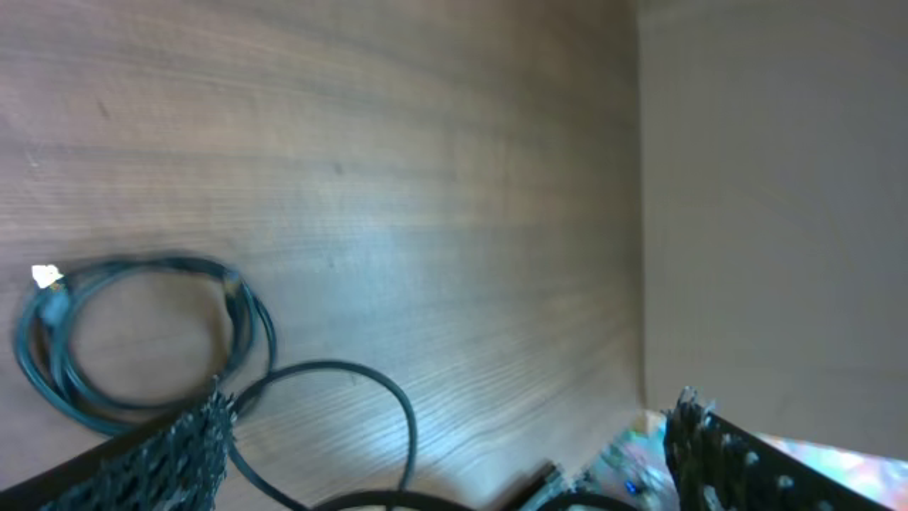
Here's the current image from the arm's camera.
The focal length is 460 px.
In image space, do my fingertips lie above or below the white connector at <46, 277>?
Below
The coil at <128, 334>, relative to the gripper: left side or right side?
Left
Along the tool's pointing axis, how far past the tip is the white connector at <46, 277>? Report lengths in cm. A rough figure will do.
Approx. 14 centimeters
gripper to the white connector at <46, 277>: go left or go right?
Left
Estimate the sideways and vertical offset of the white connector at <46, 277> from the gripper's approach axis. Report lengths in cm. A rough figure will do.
21 centimeters left; 4 centimeters down
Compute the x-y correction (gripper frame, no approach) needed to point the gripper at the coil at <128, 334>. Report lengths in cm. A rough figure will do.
19 centimeters left; 9 centimeters down
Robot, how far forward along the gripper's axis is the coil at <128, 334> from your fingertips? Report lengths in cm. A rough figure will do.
Approx. 15 centimeters
